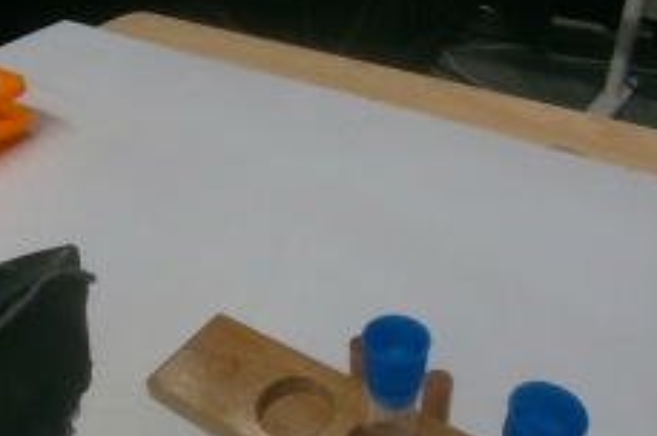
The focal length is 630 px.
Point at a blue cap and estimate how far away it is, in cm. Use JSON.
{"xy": [397, 339], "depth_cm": 14.9}
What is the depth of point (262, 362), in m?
0.20
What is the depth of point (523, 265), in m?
0.35
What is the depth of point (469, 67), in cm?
196.4
